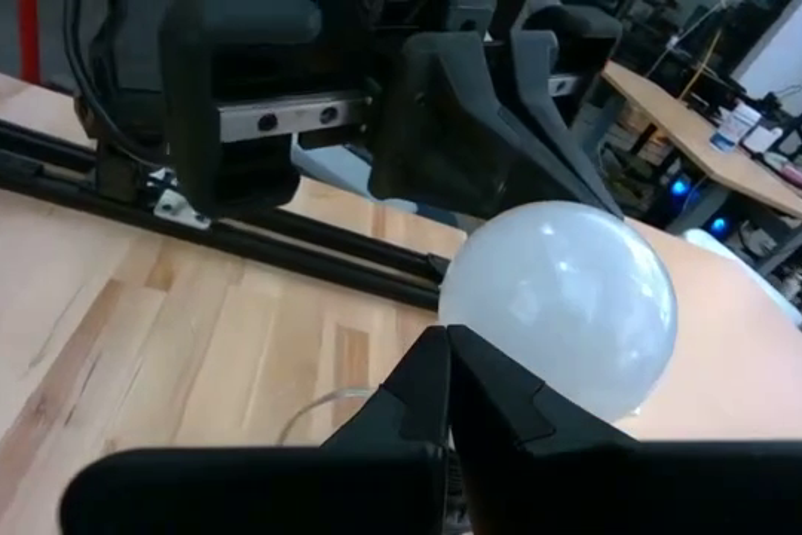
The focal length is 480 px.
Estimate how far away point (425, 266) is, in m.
0.558
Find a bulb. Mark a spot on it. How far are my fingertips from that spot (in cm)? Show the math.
Where the fingertips would meet: pixel (458, 344), depth: about 10.9 cm
Bulb: pixel (557, 284), depth: about 11.2 cm
Forward = object depth - fingertip depth = 11.2 - 10.9 = 0.3 cm
Right of the fingertips: about 2.3 cm
Down from the fingertips: about -1.3 cm
Straight-line distance = sqrt(forward^2 + right^2 + down^2) = sqrt(0.3^2 + 2.3^2 + (-1.3)^2) = 2.7 cm
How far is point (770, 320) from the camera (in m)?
0.926
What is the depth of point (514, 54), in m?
0.167
